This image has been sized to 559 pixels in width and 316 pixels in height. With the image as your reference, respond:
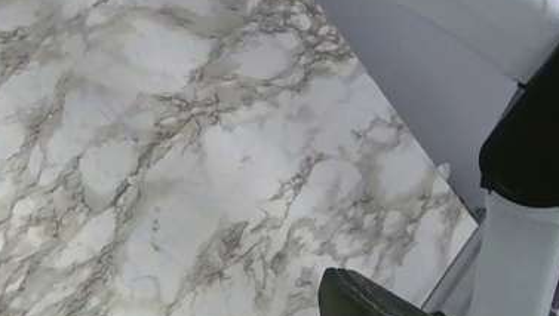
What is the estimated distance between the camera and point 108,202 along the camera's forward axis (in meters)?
0.56

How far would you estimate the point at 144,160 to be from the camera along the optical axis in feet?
1.96

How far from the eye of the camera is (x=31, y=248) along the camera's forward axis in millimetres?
499

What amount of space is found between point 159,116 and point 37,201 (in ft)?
0.52

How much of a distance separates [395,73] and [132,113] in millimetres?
390

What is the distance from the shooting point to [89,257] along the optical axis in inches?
20.79

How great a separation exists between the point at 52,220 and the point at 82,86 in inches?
5.34

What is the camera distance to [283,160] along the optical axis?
706 millimetres

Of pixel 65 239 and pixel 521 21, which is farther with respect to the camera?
pixel 65 239

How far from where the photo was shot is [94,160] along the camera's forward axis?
564 millimetres

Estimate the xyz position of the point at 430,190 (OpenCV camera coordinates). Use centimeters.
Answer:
(18.2, 4.2, 83.7)

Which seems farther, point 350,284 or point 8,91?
point 8,91

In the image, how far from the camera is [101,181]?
56.1 centimetres

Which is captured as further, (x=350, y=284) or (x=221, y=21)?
(x=221, y=21)

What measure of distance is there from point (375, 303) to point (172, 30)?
23.32 inches

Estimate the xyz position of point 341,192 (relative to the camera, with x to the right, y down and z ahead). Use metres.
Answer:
(0.066, 0.039, 0.742)

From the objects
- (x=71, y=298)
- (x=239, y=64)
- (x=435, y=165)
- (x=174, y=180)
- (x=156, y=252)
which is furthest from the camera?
(x=435, y=165)

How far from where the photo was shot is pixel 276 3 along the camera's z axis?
0.79m

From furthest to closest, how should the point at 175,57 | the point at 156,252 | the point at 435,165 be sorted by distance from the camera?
the point at 435,165 > the point at 175,57 > the point at 156,252

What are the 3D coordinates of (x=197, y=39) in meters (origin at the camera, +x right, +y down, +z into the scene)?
(-0.089, -0.126, 0.692)

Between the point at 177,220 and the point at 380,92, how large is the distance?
0.36m

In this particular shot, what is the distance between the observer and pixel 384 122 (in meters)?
0.83

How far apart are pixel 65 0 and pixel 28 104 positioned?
123 mm
